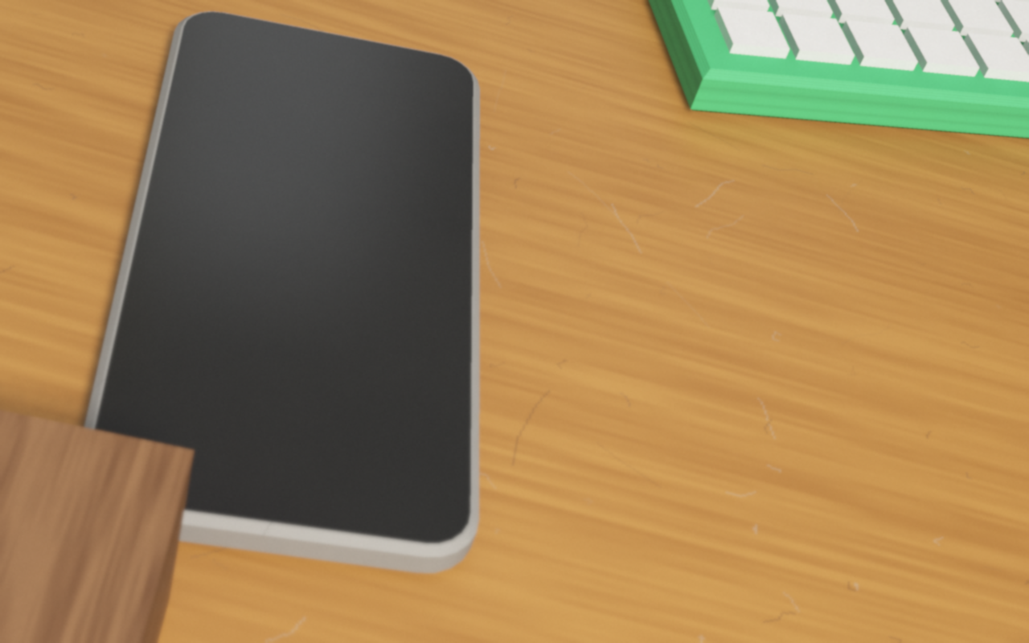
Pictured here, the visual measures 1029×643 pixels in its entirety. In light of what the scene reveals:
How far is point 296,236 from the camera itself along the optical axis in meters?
0.34

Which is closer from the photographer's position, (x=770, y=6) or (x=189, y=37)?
(x=189, y=37)

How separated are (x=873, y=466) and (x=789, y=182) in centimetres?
9.3

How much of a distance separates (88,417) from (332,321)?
0.05 metres

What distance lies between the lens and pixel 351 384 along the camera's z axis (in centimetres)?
31.8

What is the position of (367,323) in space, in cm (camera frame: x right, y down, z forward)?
(-3.0, 0.0, 33.1)

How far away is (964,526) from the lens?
344 mm

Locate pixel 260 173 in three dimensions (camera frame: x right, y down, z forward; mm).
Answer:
(-56, -32, 355)

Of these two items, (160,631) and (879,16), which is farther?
(879,16)

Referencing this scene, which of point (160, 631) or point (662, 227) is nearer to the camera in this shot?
point (160, 631)

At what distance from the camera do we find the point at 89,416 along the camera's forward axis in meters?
0.30

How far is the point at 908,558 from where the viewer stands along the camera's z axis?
33.4 centimetres

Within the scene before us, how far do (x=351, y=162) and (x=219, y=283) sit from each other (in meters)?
0.05

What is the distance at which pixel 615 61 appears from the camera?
0.43 meters

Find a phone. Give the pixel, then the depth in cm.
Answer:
(307, 295), 33.3 cm

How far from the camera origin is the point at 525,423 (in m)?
0.33

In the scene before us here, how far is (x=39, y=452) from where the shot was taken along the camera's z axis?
0.25 metres
